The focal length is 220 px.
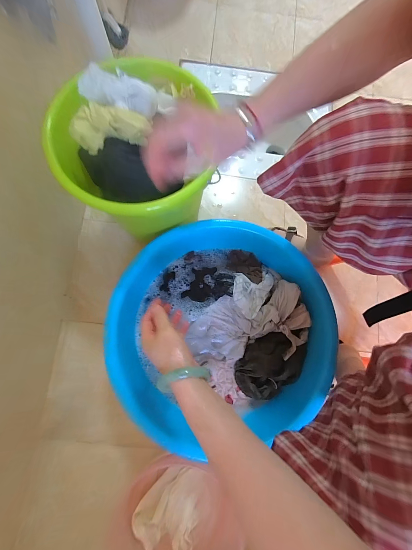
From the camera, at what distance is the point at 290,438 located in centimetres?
35.6

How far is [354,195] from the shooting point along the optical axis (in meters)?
0.270

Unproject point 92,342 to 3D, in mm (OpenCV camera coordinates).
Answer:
(-319, 189, 630)

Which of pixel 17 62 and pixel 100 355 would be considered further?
pixel 100 355

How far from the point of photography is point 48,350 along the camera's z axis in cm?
58.9

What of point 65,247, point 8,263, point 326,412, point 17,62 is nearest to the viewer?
point 326,412

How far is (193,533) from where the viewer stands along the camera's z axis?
1.734 ft

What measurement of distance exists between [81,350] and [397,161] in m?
0.744

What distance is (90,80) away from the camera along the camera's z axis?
1.197 ft

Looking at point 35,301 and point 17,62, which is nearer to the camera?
point 17,62

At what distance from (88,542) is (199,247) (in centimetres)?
80.5

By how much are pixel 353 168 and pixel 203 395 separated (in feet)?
0.997

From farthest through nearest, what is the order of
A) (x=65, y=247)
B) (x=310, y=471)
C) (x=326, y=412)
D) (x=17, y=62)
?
(x=65, y=247)
(x=17, y=62)
(x=326, y=412)
(x=310, y=471)

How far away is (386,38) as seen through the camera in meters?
0.240

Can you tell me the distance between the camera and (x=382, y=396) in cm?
31.0

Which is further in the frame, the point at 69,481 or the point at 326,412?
the point at 69,481

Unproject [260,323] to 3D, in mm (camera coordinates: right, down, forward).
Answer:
(127, 114, 525)

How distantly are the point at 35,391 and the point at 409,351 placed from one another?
0.772m

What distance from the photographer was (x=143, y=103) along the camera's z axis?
0.394m

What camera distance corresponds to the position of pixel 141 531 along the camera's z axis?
1.737 feet

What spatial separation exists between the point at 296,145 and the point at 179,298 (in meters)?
0.419

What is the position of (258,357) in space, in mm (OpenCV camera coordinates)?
(122, 191, 522)

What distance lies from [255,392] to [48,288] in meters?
0.596
